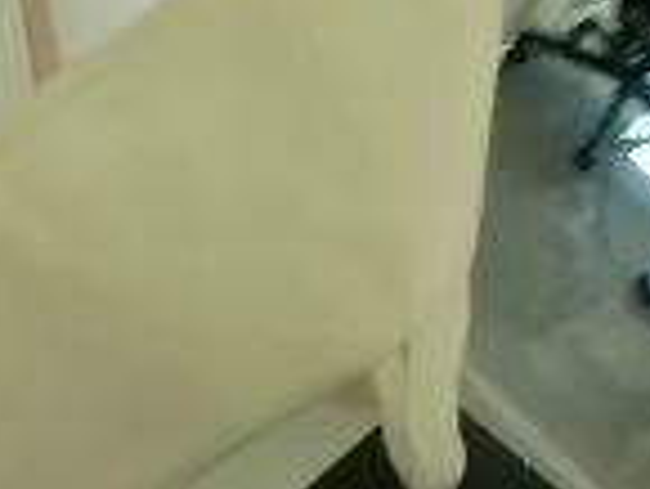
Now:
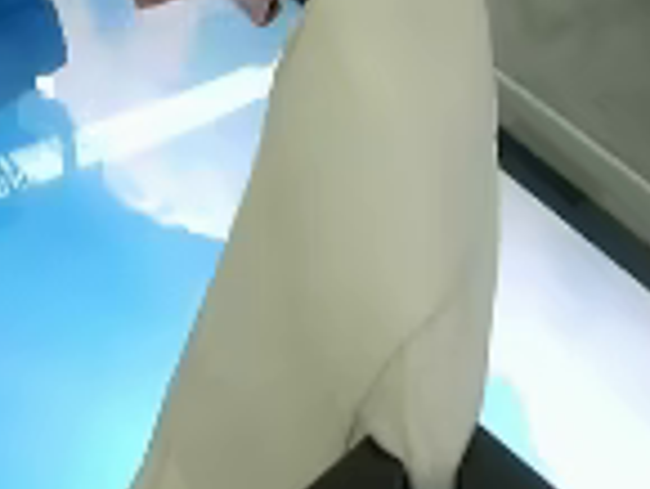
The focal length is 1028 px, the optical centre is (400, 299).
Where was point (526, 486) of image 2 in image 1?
on the gripper
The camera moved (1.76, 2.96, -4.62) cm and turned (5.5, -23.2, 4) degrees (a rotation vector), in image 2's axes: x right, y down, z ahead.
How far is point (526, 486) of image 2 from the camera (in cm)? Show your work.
Match in image 1: it moves with the camera, so can't triangulate
Depth by eye: about 13.5 cm
